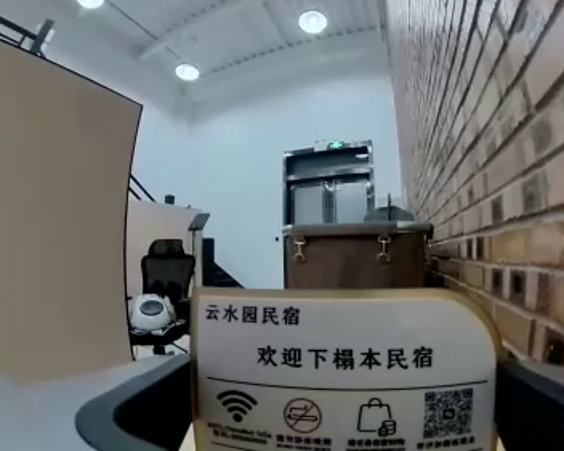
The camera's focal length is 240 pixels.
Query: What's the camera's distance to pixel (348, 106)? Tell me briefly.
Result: The distance between the lens and pixel (348, 106) is 447.7 cm.
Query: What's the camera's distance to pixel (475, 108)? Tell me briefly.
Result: The distance between the lens and pixel (475, 108) is 34.9 cm.
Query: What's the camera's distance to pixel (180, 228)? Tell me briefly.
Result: The distance between the lens and pixel (180, 228) is 373.4 cm.
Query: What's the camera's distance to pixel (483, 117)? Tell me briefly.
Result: The distance between the lens and pixel (483, 117) is 31.8 cm.
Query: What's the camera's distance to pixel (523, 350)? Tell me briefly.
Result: The distance between the lens and pixel (523, 350) is 18.4 cm.
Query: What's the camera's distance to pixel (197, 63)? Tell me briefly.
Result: The distance between the lens and pixel (197, 63) is 551.3 cm.
